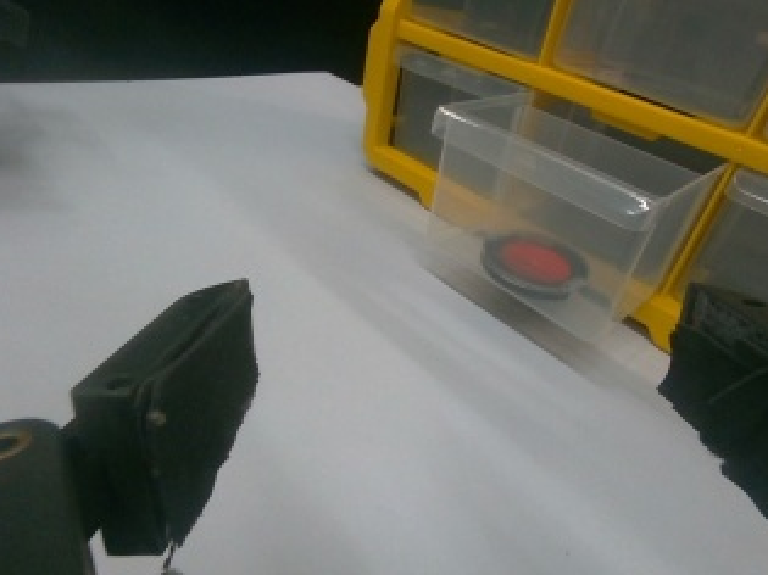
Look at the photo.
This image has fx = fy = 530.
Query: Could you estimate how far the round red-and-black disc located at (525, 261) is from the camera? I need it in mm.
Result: 266 millimeters.
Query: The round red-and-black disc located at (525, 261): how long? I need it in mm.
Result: 55 millimeters.
